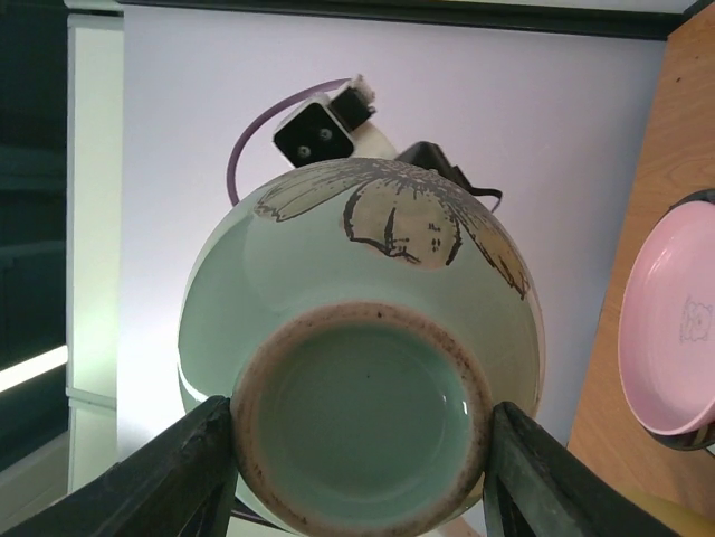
Query: dist the pink plate at pixel (670,336) to the spot at pixel (472,377)?
(1) 432 mm (2) 688 mm
Result: 1
Query: If I'm looking through this camera, how far away is the pink plate at pixel (670,336)?
(1) 1641 mm (2) 408 mm (3) 819 mm (4) 204 mm
Result: 2
Query: Compute the depth of the spot at pixel (385,320) in camera coordinates.
(1) 77 mm (2) 108 mm
Result: 1
Query: depth from camera for the spot at pixel (70,403)
(1) 463 mm (2) 287 mm (3) 1208 mm (4) 748 mm
Result: 3
